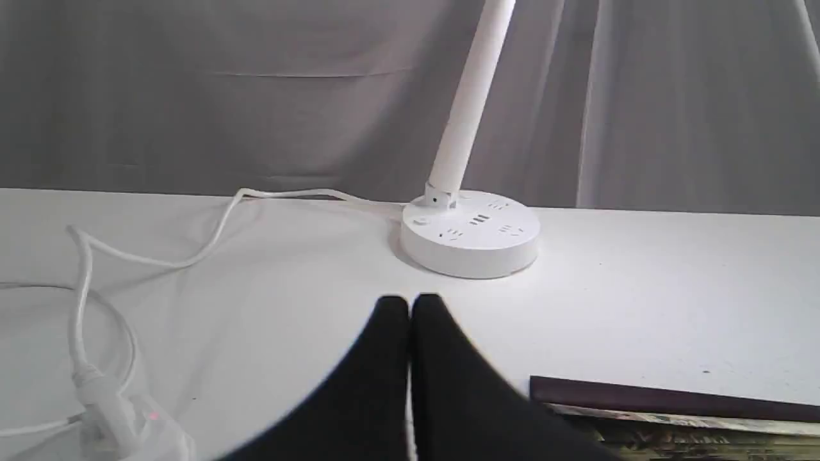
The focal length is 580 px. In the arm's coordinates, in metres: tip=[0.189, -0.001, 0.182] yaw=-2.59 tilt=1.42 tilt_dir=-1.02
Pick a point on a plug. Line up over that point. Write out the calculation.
Plug: at (106, 403)
Spot straight below the gripper: below the image
Offset right in the image ~ -0.155 m
Offset up in the image ~ 0.133 m
Image right, in the arm's axes = (cos(yaw), sin(yaw)) = (cos(-2.59), sin(-2.59)) = (-0.852, -0.524)
Image up, in the arm's axes = (-sin(yaw), cos(yaw)) = (0.524, -0.852)
Move = offset right * image right + offset up * image up = -0.155 * (-0.852, -0.524) + 0.133 * (0.524, -0.852) = (0.202, -0.032) m
Goal = tip + move = (0.189, -0.001) + (0.202, -0.032) = (0.391, -0.033) m
Distance to move = sqrt(0.202**2 + (-0.032)**2) = 0.205 m
Lined up before the move (within 0.02 m)? 0.205 >= 0.02, so no
